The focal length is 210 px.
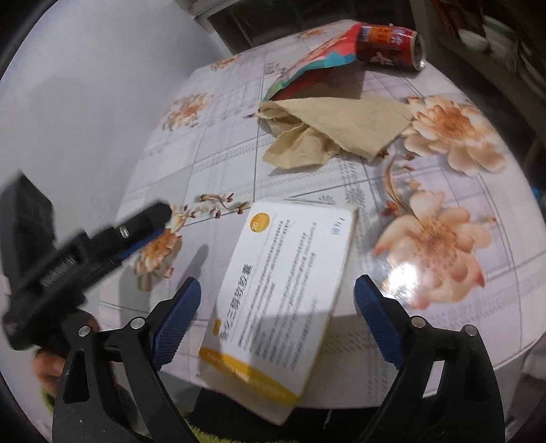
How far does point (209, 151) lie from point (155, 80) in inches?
17.72

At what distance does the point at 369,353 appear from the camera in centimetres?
10.0

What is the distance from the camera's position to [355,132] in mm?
148

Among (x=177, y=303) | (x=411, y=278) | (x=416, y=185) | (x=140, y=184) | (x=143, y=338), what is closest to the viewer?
(x=143, y=338)

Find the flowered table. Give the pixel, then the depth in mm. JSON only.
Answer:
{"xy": [222, 147], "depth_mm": 246}

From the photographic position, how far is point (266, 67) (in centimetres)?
33.0

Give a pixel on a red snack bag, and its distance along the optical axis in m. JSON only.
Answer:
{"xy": [314, 58], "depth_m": 0.155}

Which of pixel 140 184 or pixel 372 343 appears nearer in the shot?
pixel 372 343

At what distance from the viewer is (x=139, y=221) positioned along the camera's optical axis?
0.11 meters

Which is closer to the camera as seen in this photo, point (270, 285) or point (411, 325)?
point (411, 325)

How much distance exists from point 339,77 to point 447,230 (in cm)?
23.1

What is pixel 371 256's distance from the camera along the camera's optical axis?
0.414ft

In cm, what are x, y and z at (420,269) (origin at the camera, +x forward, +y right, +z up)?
(10.8, 8.9, -2.8)

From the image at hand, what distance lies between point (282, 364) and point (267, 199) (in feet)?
0.42

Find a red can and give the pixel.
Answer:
(389, 48)

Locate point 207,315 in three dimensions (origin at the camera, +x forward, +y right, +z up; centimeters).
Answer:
(15.5, -5.9, -7.5)

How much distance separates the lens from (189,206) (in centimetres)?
22.2

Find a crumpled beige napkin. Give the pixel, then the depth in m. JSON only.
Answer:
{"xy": [341, 126], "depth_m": 0.151}

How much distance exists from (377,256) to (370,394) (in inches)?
3.61

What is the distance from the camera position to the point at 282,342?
98mm

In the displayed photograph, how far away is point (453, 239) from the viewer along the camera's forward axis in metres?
0.10
